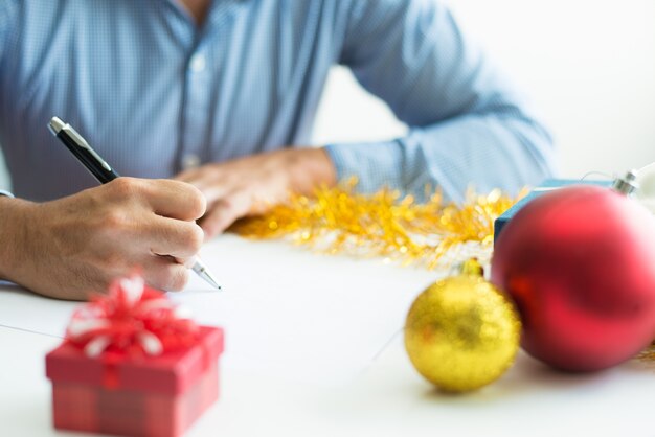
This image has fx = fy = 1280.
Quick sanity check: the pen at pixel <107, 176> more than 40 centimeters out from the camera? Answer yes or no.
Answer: yes
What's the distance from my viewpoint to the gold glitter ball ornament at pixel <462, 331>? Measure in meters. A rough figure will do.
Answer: About 0.54 meters from the camera.
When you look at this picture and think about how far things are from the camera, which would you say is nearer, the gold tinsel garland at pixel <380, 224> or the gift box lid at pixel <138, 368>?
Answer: The nearer one is the gift box lid.
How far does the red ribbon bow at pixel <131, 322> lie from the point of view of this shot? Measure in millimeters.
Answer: Around 521 millimeters.
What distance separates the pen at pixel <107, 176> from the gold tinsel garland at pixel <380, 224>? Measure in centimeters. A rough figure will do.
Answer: About 18 centimeters.
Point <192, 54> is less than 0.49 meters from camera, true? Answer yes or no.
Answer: no
